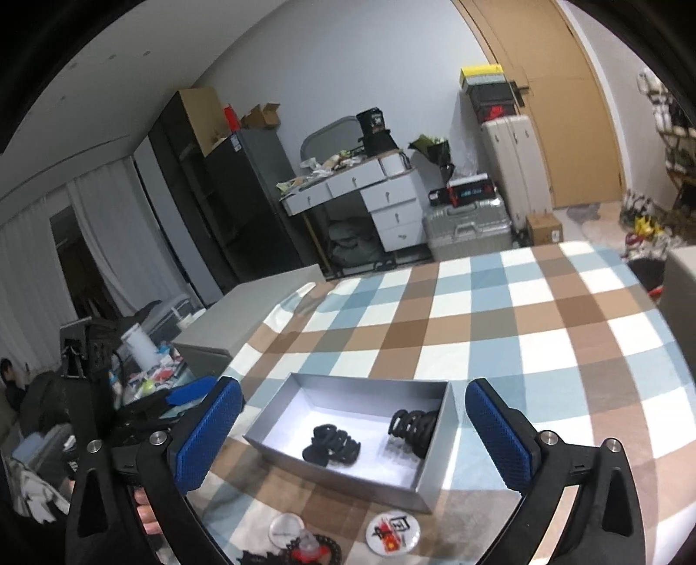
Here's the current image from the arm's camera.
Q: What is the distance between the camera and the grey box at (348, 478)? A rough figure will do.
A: about 0.16 meters
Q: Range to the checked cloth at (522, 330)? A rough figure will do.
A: about 0.28 meters
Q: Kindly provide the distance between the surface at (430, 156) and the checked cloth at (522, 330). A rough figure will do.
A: about 1.66 meters
